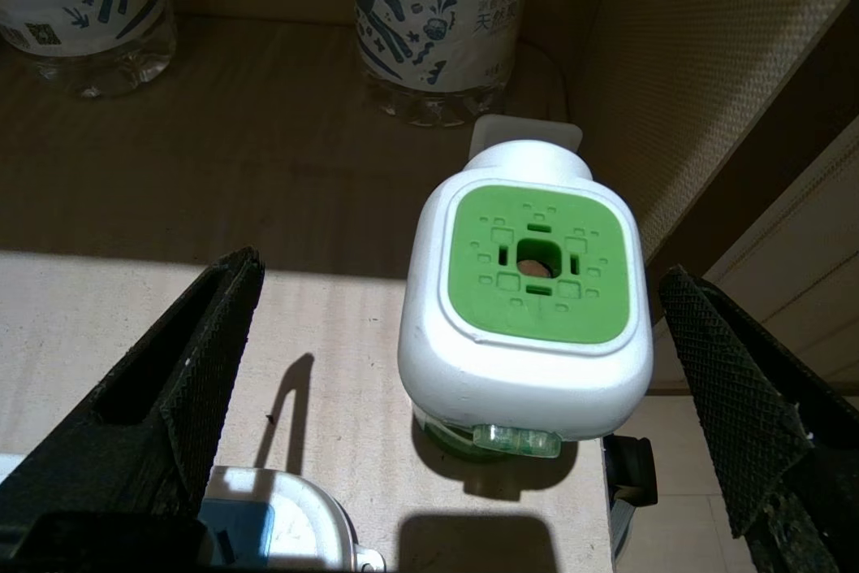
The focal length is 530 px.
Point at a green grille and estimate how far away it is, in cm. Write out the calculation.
Position in the image: (554, 228)
Endpoints: (451, 254), (627, 274)
Size in the image = √((627 − 451)² + (274 − 254)²) = 177 px
Real size ≈ 3.6 cm
Distance from the camera = focal length × real size / size in the image = 530 × 3.6 / 177 = 10.8 cm
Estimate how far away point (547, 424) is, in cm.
10.4
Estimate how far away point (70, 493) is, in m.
0.061
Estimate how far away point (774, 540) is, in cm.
7.6
